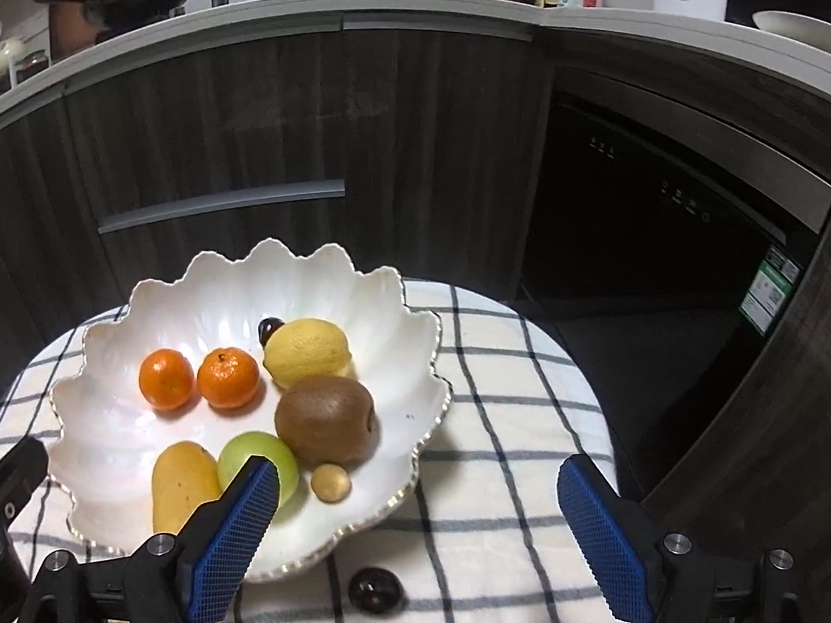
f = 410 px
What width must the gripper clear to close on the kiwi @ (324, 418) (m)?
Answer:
0.063 m
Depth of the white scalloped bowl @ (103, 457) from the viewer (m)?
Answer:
0.219 m
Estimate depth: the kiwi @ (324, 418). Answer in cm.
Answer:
22.8 cm
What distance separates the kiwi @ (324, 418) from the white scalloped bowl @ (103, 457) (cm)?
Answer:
17.3 cm
